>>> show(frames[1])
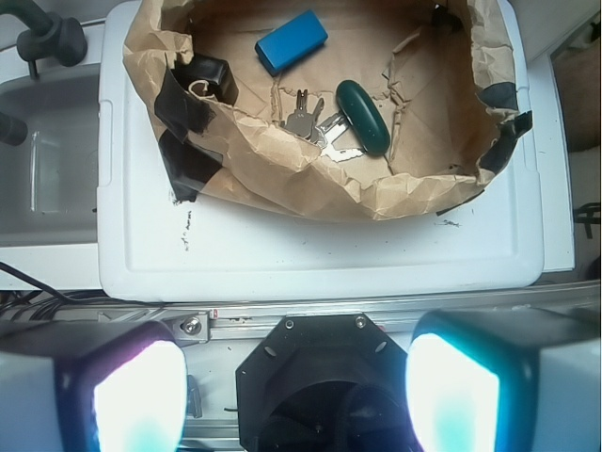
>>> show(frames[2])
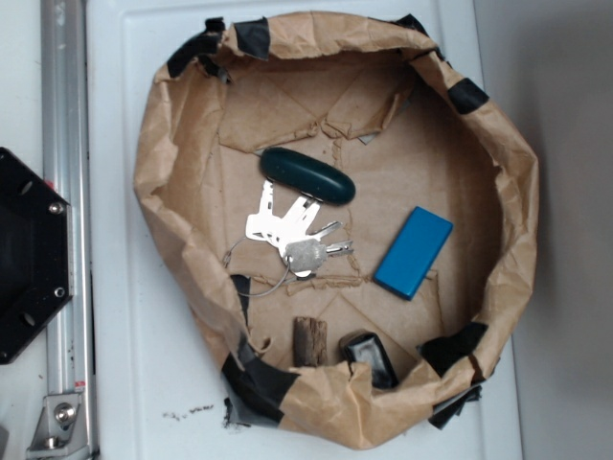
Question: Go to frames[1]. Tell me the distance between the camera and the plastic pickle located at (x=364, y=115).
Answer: Roughly 265 mm from the viewpoint.

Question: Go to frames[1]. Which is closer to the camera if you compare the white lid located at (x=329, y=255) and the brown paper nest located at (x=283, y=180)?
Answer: It looks like the brown paper nest is nearer.

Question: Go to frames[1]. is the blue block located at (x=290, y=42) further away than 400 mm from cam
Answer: nope

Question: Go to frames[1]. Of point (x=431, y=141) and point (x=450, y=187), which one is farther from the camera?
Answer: It's point (x=431, y=141).

